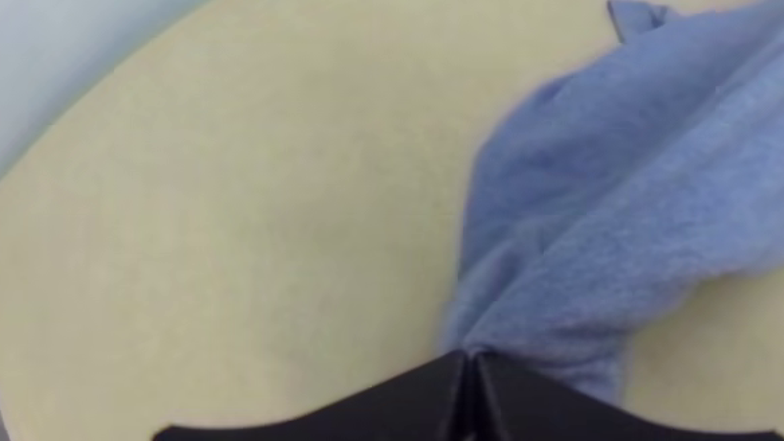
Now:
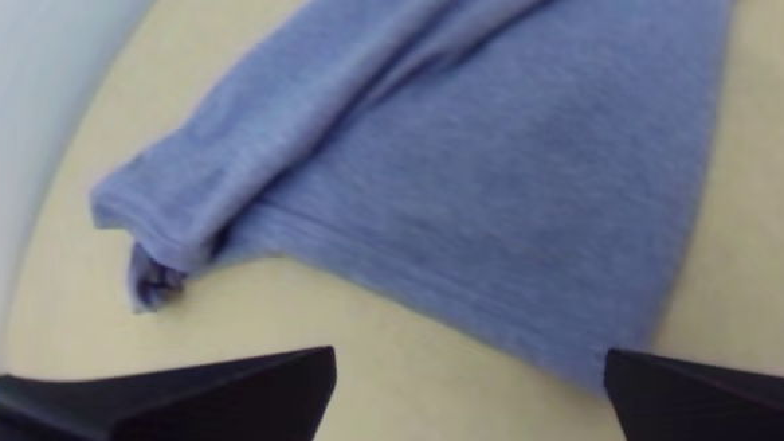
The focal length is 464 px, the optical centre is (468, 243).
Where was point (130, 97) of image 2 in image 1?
[270, 28]
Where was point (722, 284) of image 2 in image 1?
[780, 387]
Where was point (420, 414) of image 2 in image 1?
out of view
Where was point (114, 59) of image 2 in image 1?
out of view
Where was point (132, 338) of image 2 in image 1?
[208, 288]
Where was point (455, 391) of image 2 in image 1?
hidden
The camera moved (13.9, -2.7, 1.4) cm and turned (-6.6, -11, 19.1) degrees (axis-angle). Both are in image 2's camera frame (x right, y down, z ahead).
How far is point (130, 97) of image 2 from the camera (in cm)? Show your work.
Same point in image 1: (270, 28)
Lens distortion: too large to triangulate
Depth by eye ≈ 29.8 cm
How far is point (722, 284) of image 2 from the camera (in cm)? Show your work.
Same point in image 1: (780, 387)
Lens distortion: too large to triangulate
Depth by eye ≈ 17.8 cm
